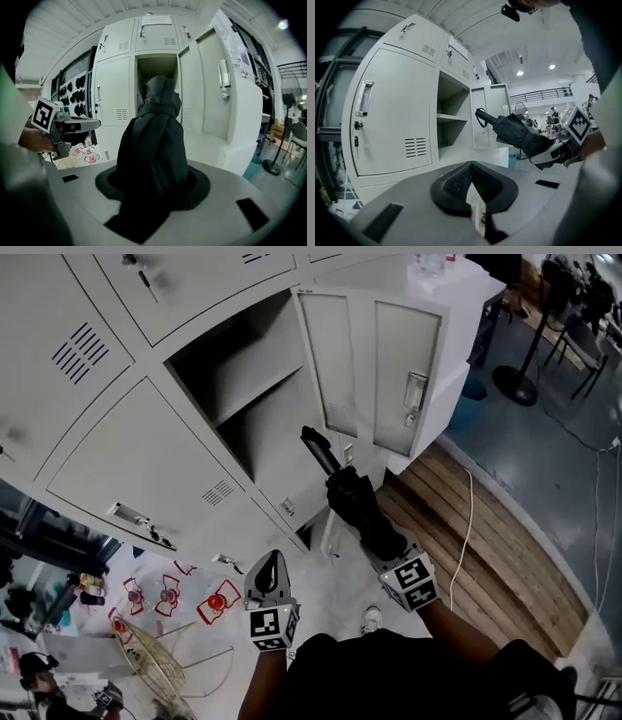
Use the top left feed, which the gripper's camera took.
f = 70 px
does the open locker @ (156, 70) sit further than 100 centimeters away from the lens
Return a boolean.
False
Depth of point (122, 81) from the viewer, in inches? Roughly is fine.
14 inches.
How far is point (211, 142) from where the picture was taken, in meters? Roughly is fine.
0.38 meters.
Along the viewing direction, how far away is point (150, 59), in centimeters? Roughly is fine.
38 centimeters.
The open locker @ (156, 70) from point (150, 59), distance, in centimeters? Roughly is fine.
18 centimeters.
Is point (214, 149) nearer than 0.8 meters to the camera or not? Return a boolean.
True
